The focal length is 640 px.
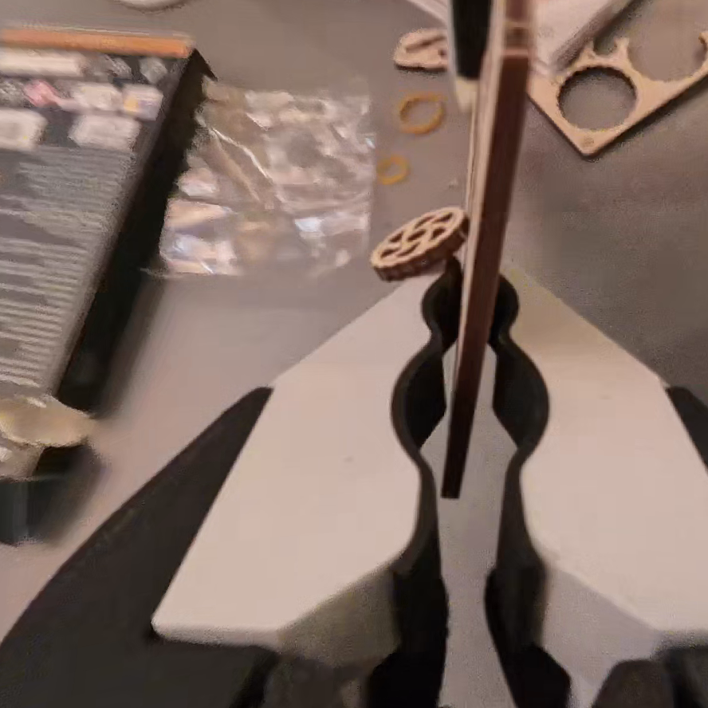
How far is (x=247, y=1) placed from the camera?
0.317 metres

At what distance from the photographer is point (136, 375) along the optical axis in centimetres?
26.8

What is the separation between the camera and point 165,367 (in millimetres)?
266

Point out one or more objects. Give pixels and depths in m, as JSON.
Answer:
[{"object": "strip", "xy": [498, 157], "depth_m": 0.074}]

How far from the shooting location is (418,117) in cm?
27.1

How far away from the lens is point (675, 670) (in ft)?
0.187
